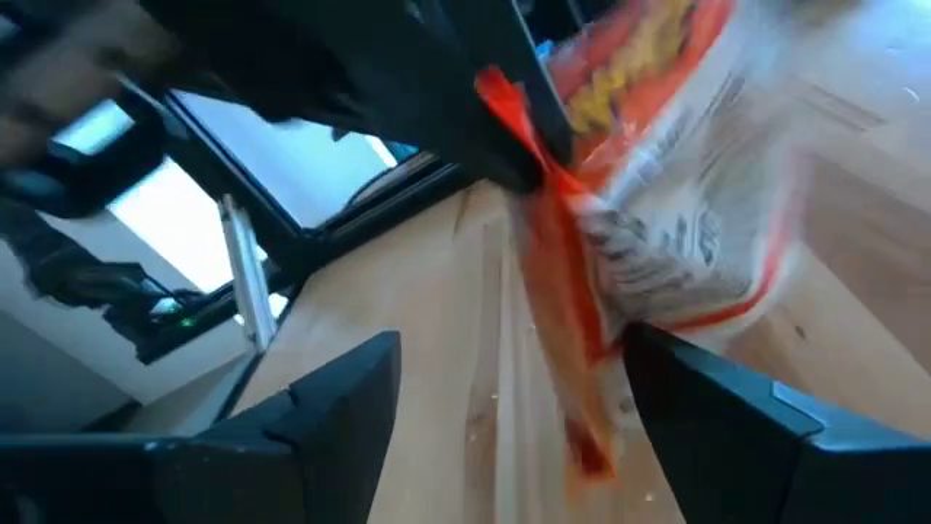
Relative to the gripper, how far over to the left or right is the packet at x=621, y=246? Answer in mm.
=> 19 mm right
Given the wrist camera frame, should the end effector be moved up or down to point directly at the packet at x=621, y=246?
=> up
